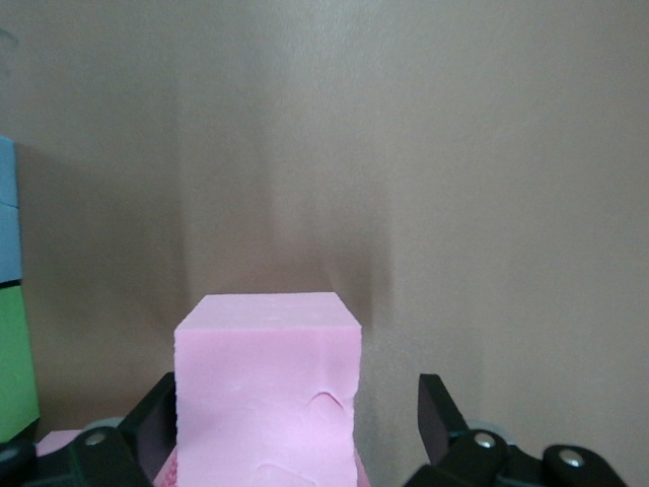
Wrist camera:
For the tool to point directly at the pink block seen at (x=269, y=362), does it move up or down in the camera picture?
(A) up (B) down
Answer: A
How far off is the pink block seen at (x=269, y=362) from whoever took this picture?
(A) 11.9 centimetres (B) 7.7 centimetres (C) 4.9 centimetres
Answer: A
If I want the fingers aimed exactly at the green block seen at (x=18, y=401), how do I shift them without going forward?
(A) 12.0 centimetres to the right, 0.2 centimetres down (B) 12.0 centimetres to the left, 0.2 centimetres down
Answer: B
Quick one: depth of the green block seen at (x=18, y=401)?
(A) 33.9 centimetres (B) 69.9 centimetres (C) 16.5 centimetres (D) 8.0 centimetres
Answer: C
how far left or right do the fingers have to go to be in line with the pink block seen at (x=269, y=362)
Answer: 0.7 centimetres to the left
